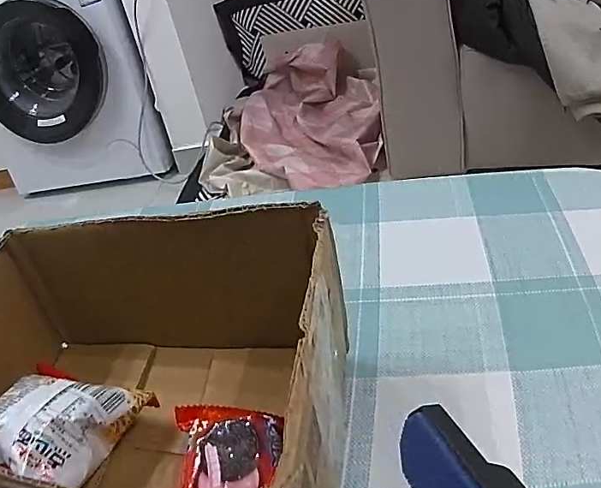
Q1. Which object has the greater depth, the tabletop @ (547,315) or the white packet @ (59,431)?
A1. tabletop

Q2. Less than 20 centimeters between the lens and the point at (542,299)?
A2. no

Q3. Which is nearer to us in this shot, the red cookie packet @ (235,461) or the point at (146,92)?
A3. red cookie packet @ (235,461)

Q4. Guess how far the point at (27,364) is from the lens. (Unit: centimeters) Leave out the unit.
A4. 31.8

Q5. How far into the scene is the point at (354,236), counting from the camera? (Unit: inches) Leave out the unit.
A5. 17.5

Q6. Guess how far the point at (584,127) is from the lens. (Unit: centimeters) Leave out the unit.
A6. 120.2

